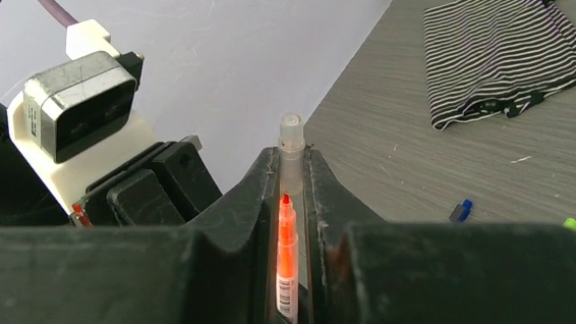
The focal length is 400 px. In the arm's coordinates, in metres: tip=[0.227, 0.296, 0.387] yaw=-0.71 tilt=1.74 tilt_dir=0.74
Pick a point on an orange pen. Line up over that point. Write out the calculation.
Orange pen: at (287, 236)
Spot straight below the gripper: below the image
Error right in the image ≈ -0.022 m
Error up in the image ≈ -0.011 m, ignoring height (the point only appears above the landing spot because of the viewpoint)
Image right, in the arm's axes = (cos(yaw), sin(yaw)) = (cos(-0.71), sin(-0.71)) = (0.758, -0.652)
Image up, in the arm's axes = (-sin(yaw), cos(yaw)) = (0.652, 0.758)
Move = error right × image right + error up × image up = -0.022 × (0.758, -0.652) + (-0.011) × (0.652, 0.758) = (-0.024, 0.006) m
Target = tip + move = (0.227, 0.296) + (-0.024, 0.006) = (0.203, 0.302) m
Length of the move = √((-0.024)² + 0.006²) = 0.025 m
Already lined up (within 0.02 m)? 0.025 ≥ 0.02, so no
